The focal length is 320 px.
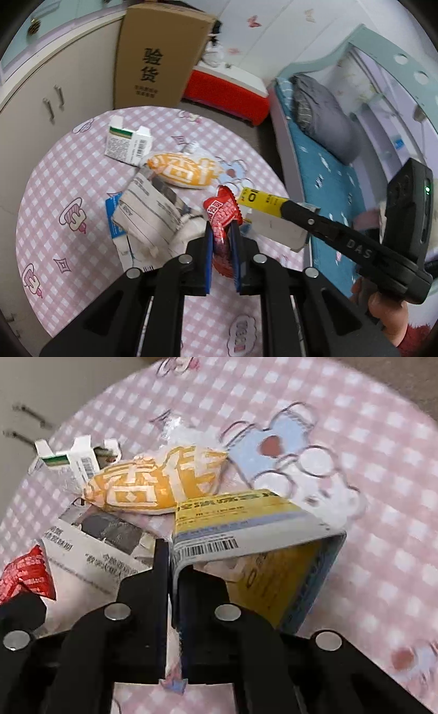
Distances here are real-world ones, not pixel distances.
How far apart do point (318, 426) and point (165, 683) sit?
0.243m

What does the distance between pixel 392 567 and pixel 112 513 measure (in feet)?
0.732

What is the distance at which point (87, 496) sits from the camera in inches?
10.12

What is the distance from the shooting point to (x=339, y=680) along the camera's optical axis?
63 millimetres

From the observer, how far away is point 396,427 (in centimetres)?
21.8

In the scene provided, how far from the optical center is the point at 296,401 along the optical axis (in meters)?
0.256

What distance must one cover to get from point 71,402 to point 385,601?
861 mm

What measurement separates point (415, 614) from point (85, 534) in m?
0.256

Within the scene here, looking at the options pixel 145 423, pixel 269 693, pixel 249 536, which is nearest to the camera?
pixel 269 693

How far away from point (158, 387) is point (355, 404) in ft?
0.680

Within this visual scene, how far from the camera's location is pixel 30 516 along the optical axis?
35.8 cm

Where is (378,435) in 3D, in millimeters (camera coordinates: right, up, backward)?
(127, 71, -223)

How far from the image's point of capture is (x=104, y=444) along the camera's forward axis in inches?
12.78

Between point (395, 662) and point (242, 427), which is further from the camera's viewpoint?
point (242, 427)

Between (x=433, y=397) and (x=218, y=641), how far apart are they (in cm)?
112.6

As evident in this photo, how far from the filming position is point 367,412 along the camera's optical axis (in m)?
0.230

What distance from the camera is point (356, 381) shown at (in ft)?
0.776

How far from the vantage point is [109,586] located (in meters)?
0.236

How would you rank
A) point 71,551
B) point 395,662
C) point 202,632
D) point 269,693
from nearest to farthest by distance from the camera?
point 269,693 < point 202,632 < point 395,662 < point 71,551

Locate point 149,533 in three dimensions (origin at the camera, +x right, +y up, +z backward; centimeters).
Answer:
(-5.9, 0.1, -27.5)

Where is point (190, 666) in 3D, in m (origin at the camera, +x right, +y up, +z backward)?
(-0.006, -0.032, -0.073)

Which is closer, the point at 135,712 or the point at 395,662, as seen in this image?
the point at 395,662

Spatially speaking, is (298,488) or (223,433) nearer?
(298,488)
